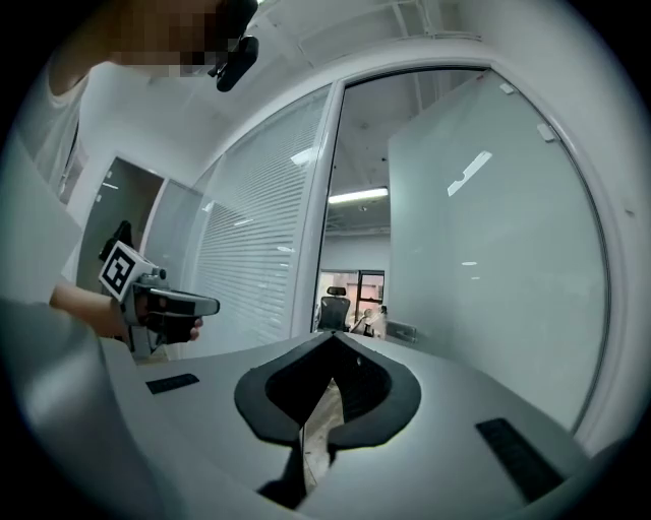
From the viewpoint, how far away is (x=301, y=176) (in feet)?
1.647

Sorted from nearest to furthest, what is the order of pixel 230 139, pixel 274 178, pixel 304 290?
1. pixel 304 290
2. pixel 274 178
3. pixel 230 139

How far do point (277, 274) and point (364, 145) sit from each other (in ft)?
9.604

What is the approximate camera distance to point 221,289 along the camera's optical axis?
1.984ft

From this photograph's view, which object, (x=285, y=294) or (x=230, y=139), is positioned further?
(x=230, y=139)

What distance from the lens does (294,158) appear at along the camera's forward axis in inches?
21.90

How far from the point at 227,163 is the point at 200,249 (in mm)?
774

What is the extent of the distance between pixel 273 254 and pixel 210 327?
0.555 m

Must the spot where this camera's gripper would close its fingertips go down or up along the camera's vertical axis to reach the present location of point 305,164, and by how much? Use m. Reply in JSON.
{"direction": "up", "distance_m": 0.399}

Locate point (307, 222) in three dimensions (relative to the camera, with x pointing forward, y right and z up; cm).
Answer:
(42.8, -6.2, 10.0)

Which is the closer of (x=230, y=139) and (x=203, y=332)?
(x=203, y=332)

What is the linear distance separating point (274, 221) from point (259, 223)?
0.084 metres

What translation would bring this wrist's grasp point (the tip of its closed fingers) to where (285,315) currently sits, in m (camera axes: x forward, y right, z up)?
(0.294, -0.115, -0.106)

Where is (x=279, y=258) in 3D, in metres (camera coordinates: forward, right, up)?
(0.461, -0.155, -0.002)

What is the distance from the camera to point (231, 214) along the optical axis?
710 mm

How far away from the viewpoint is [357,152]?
2.536m

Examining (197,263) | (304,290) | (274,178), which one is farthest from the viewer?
(197,263)

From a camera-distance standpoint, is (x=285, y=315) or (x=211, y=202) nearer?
(x=285, y=315)

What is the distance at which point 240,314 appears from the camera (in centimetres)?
50.4

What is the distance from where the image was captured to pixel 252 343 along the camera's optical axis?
446mm

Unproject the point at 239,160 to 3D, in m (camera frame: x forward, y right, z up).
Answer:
(0.887, -0.635, 0.687)

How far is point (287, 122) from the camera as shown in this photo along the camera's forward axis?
707 mm

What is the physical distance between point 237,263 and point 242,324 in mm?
244

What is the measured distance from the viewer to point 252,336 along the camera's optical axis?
45.2 cm

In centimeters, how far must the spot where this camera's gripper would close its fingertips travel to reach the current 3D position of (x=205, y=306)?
19.2

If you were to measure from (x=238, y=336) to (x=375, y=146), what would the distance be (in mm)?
3192
